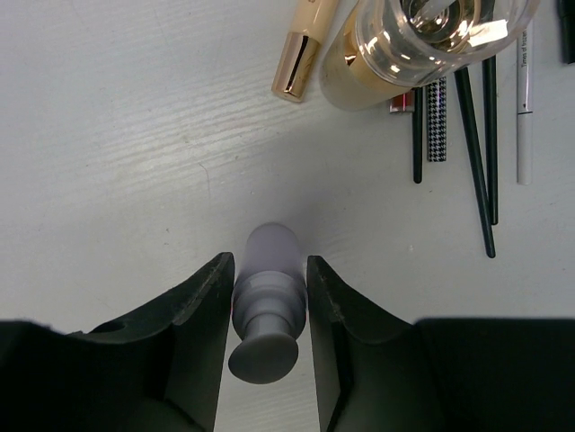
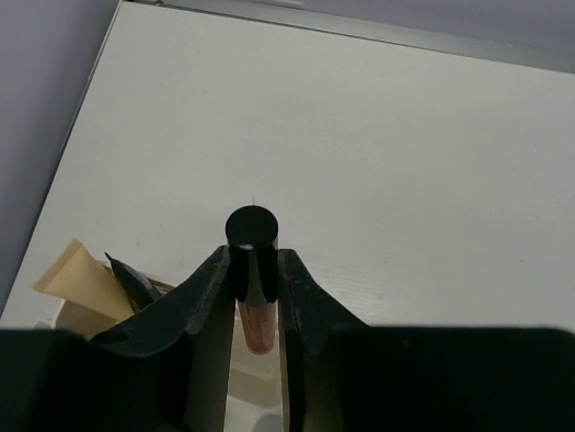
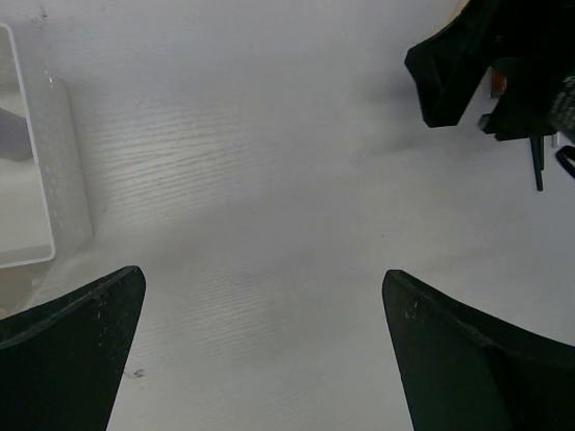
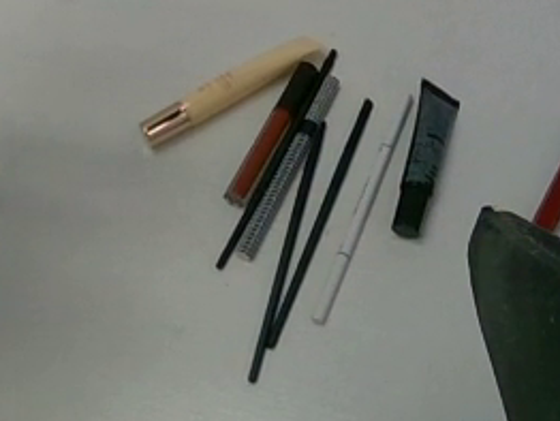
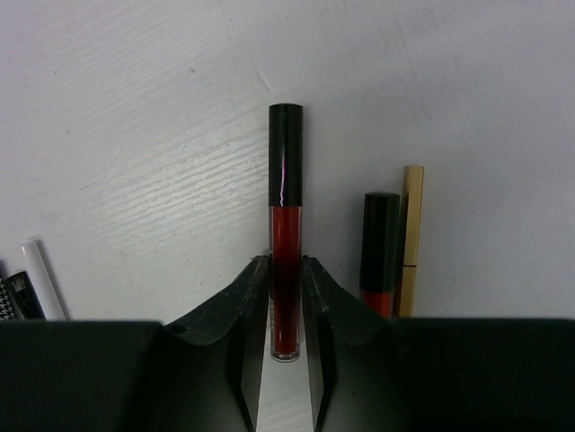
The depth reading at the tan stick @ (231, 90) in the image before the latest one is 20.2 inches.
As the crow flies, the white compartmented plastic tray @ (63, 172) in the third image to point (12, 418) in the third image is 7.9 inches.
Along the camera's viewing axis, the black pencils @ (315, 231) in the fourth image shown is 18.6 inches out.
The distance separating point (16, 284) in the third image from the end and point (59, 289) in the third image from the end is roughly 1.1 inches.
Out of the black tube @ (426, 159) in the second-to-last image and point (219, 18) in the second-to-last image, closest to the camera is the black tube @ (426, 159) in the second-to-last image.
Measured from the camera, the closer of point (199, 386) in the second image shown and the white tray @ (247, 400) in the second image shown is point (199, 386) in the second image shown.
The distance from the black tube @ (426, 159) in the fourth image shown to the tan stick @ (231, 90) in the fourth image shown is 4.9 inches.
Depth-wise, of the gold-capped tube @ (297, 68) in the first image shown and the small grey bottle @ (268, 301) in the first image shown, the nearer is the small grey bottle.
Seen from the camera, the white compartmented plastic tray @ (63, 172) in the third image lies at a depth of 9.6 inches.
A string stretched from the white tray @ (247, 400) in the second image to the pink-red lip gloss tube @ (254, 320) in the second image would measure 8.5 inches.
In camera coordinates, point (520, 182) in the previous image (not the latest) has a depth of 18.9 inches.
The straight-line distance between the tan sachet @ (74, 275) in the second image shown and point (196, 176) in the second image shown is 7.7 inches.
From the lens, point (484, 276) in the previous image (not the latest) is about 5.7 inches away.
